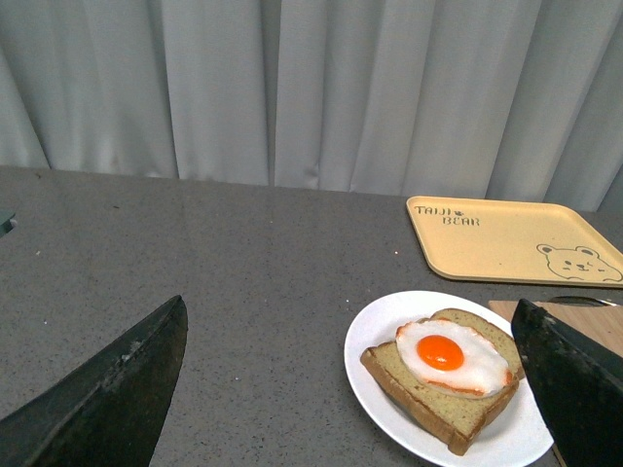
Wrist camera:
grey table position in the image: (195, 254)
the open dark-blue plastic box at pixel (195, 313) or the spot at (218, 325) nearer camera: Not visible
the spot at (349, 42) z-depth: 59.5 cm
